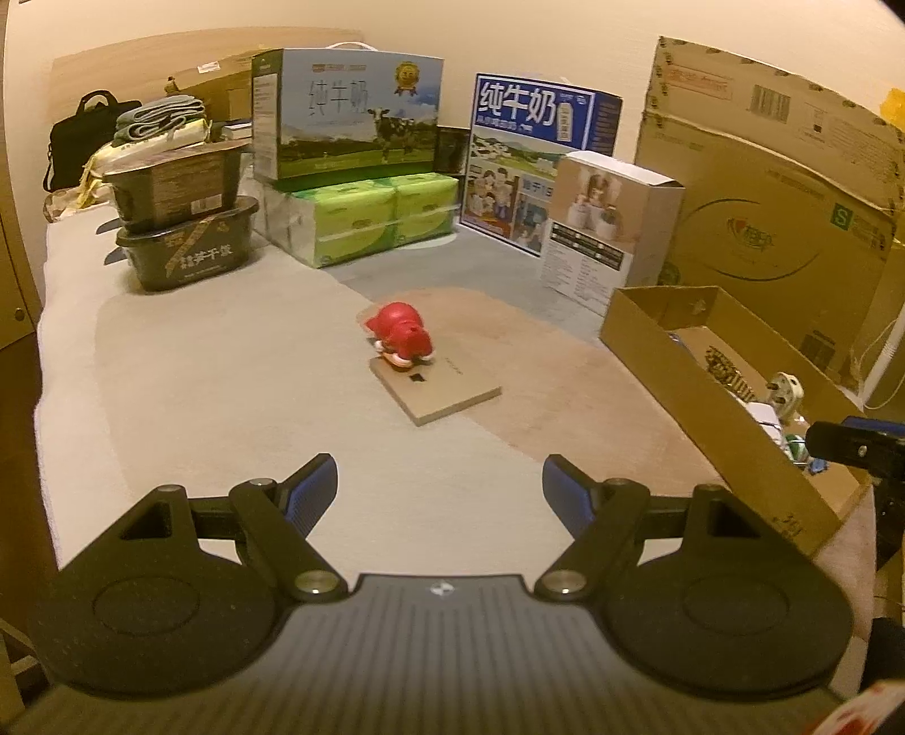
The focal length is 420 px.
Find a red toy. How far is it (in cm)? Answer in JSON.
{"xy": [403, 340], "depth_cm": 36.0}
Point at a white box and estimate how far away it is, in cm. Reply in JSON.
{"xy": [614, 212], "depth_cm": 44.2}
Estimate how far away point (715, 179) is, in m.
0.434
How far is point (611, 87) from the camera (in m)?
0.971
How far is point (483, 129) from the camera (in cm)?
61.4
